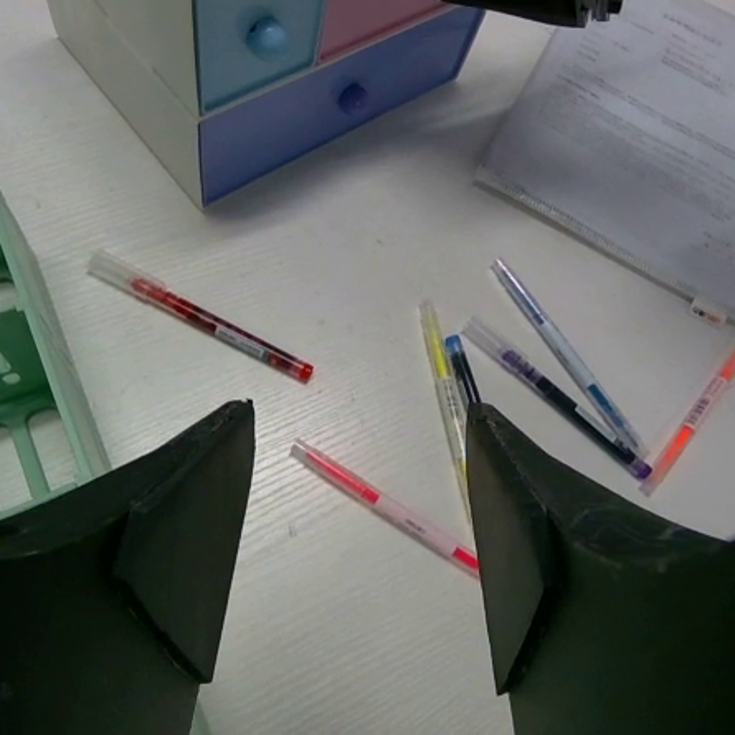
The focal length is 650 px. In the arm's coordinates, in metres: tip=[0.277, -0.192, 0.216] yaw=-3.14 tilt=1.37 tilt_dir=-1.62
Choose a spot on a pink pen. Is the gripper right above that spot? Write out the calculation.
Pink pen: pixel (395, 512)
Spot straight below the gripper: (278, 559)
Error right in the image ~ 0.059 m
Error up in the image ~ 0.025 m
Image right, in the arm's axes = (cos(yaw), sin(yaw)) = (cos(-3.14), sin(-3.14)) = (-1.000, -0.002)
Image up, in the arm's axes = (-sin(yaw), cos(yaw)) = (0.002, -1.000)
Move = error right * image right + error up * image up = 0.059 * (-1.000, -0.002) + 0.025 * (0.002, -1.000) = (-0.059, -0.025) m
New position = tip + move = (0.277, -0.192) + (-0.059, -0.025) = (0.218, -0.217) m
Distance to move = sqrt((-0.059)**2 + (-0.025)**2) = 0.064 m
Lined up (within 0.02 m)? 0.064 >= 0.02, so no
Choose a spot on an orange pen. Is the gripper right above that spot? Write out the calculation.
Orange pen: pixel (725, 379)
Spot straight below the gripper: (278, 559)
Error right in the image ~ 0.284 m
Error up in the image ~ 0.126 m
Image right, in the arm's axes = (cos(yaw), sin(yaw)) = (cos(-3.14), sin(-3.14)) = (-1.000, -0.002)
Image up, in the arm's axes = (-sin(yaw), cos(yaw)) = (0.002, -1.000)
Move = error right * image right + error up * image up = 0.284 * (-1.000, -0.002) + 0.126 * (0.002, -1.000) = (-0.284, -0.127) m
New position = tip + move = (0.277, -0.192) + (-0.284, -0.127) = (-0.007, -0.319) m
Distance to move = sqrt((-0.284)**2 + (-0.127)**2) = 0.311 m
Lined up (within 0.02 m)? 0.311 >= 0.02, so no
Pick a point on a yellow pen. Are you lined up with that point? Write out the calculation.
Yellow pen: pixel (450, 408)
Spot straight below the gripper: (278, 559)
Error right in the image ~ 0.091 m
Error up in the image ~ 0.086 m
Image right, in the arm's axes = (cos(yaw), sin(yaw)) = (cos(-3.14), sin(-3.14)) = (-1.000, -0.002)
Image up, in the arm's axes = (-sin(yaw), cos(yaw)) = (0.002, -1.000)
Move = error right * image right + error up * image up = 0.091 * (-1.000, -0.002) + 0.086 * (0.002, -1.000) = (-0.091, -0.086) m
New position = tip + move = (0.277, -0.192) + (-0.091, -0.086) = (0.186, -0.278) m
Distance to move = sqrt((-0.091)**2 + (-0.086)**2) = 0.125 m
Lined up (within 0.02 m)? 0.125 >= 0.02, so no
